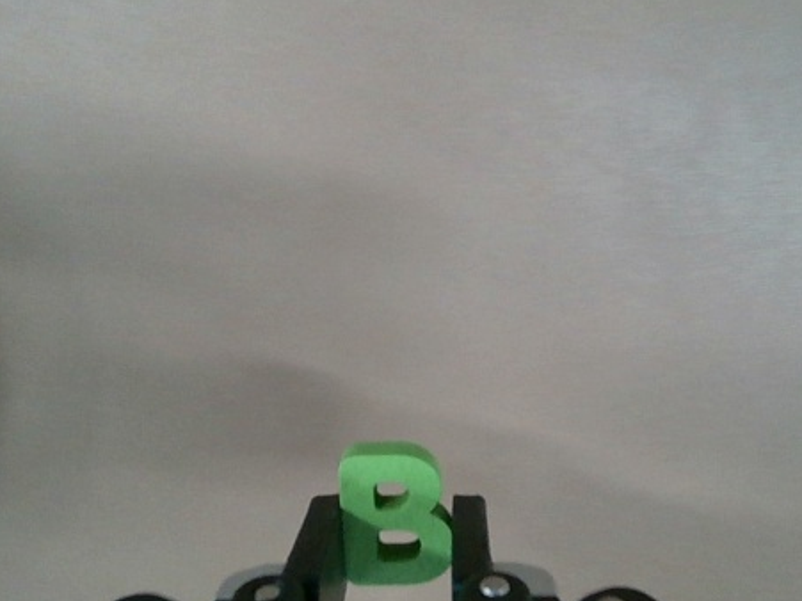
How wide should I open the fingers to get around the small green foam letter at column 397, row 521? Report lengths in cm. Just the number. 2.3
